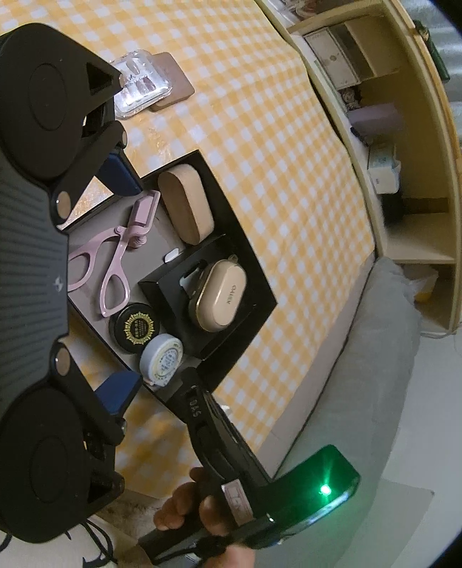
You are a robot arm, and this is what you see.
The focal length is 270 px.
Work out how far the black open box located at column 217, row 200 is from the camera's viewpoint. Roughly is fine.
26 centimeters
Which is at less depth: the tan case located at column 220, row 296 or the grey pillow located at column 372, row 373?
the tan case
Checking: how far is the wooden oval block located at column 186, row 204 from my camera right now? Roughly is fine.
25 centimeters
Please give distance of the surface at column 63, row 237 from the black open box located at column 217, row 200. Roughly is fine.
21 centimeters
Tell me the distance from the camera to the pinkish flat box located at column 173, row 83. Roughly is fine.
25 centimeters
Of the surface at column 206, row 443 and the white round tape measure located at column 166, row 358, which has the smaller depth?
the surface at column 206, row 443
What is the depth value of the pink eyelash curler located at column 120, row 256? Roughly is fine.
25 centimeters
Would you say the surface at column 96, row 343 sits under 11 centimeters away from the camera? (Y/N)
N
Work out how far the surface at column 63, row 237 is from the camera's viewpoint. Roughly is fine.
6 centimeters
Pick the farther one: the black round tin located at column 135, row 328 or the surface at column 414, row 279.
the surface at column 414, row 279
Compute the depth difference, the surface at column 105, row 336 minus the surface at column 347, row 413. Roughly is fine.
-23 centimeters
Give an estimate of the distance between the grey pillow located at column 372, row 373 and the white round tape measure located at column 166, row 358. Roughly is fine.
52 centimeters
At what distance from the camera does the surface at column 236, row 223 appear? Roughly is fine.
26 centimeters
